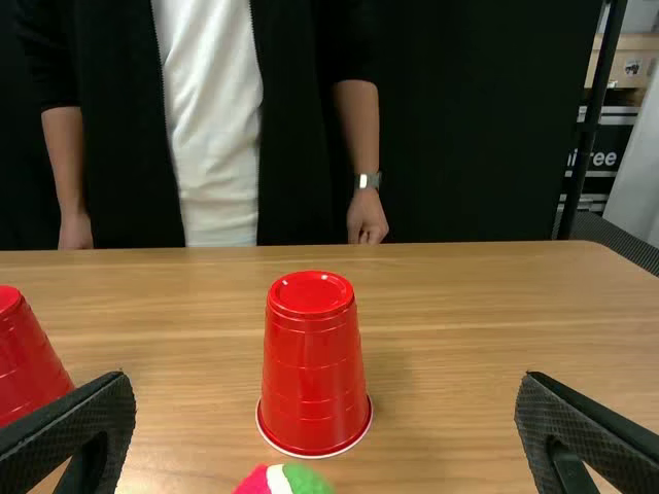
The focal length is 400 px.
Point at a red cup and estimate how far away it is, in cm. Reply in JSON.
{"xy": [314, 412], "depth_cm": 27.5}
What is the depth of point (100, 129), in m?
0.583
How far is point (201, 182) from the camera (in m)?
0.620
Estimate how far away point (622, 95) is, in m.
2.028
